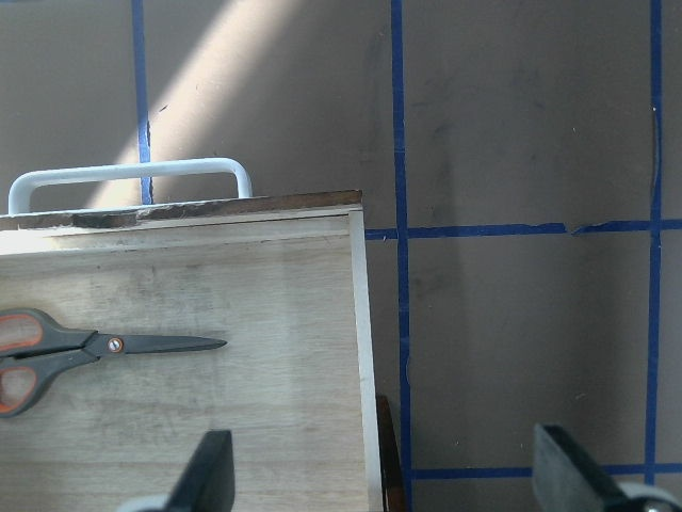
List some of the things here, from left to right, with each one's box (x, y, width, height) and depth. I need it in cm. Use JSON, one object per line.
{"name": "black scissors", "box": [0, 308, 226, 110], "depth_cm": 35.6}
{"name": "wooden drawer", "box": [0, 192, 381, 320], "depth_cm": 36.2}

